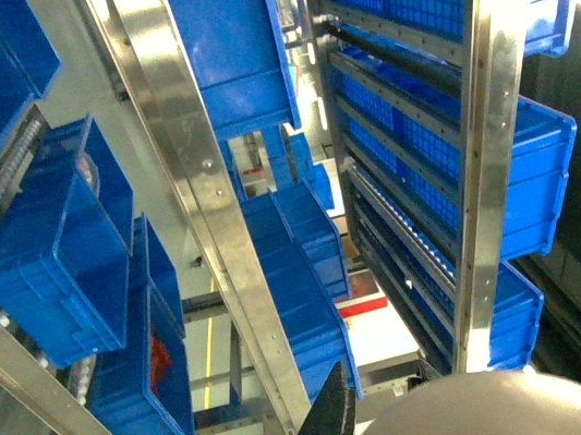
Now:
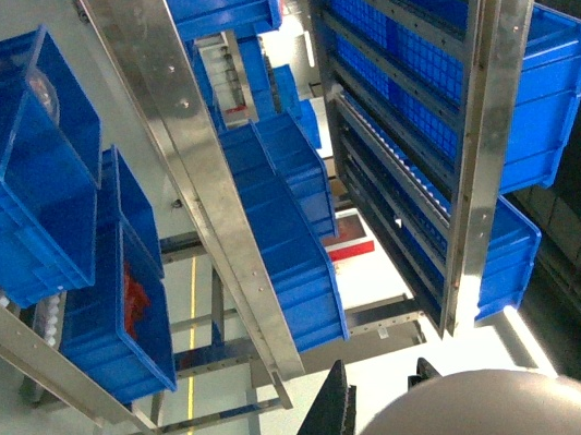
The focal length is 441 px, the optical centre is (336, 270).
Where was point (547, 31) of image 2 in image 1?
[533, 122]
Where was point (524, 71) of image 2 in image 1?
[514, 157]
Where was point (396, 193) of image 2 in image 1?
[405, 257]
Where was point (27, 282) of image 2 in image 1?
[66, 345]
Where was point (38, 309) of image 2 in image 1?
[73, 370]
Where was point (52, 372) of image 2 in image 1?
[82, 430]
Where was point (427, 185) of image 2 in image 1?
[434, 251]
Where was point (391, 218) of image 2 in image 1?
[402, 280]
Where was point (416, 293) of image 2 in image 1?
[428, 352]
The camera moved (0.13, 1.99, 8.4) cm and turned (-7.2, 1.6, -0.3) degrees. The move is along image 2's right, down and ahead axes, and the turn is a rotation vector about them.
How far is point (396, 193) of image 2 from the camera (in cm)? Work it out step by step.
Match in image 1: (405, 257)
Lens distortion: small
With the camera's turn undone = (405, 257) rotated by (7.2, -1.6, 0.3) degrees = (393, 202)
Shift in y = 202 - 193 = 9 px, too small to triangulate
Estimated depth ≈ 165.0 cm
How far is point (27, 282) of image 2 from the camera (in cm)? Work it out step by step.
Match in image 1: (66, 345)
Lens distortion: small
With the camera's turn undone = (66, 345) rotated by (7.2, -1.6, 0.3) degrees = (52, 288)
Shift in x = 52 - 27 = 25 px
Pixels from centre = 52 - 336 = -284 px
Depth = (focal length × move right - pixels from centre × move ahead) / shift = (441 × 0.13 - (-284) × 8.4) / 25 = (57.33 - (-2385.6)) / 25 = 2442.93 / 25 = 97.7 cm
